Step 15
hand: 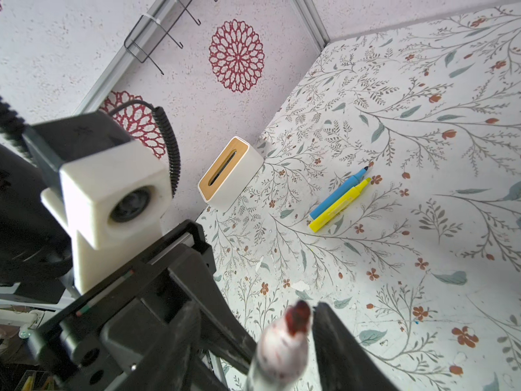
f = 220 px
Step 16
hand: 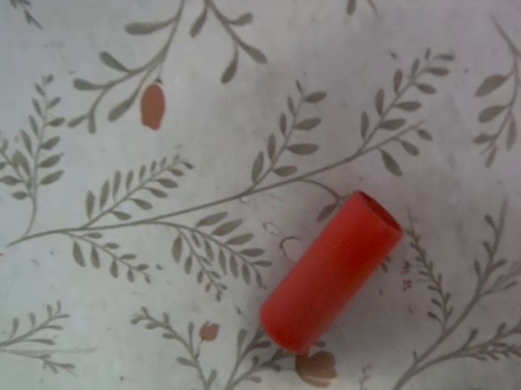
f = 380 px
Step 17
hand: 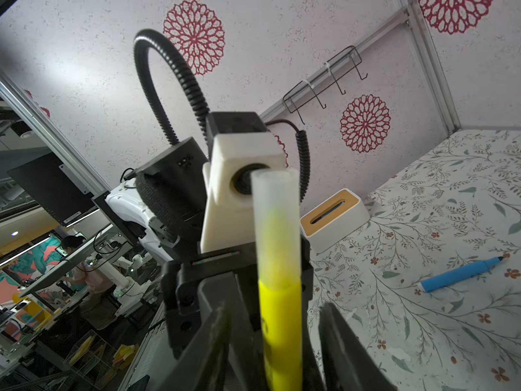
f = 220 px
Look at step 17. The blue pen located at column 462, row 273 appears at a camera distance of 0.323 metres.
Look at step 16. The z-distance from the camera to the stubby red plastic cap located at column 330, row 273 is 0.093 metres.
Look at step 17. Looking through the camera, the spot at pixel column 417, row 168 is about 0.608 metres away.
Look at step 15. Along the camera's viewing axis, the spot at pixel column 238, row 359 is 0.116 metres out.
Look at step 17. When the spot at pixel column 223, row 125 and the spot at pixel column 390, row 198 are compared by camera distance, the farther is the spot at pixel column 390, row 198.
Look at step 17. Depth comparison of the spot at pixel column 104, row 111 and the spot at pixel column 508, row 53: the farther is the spot at pixel column 104, row 111.
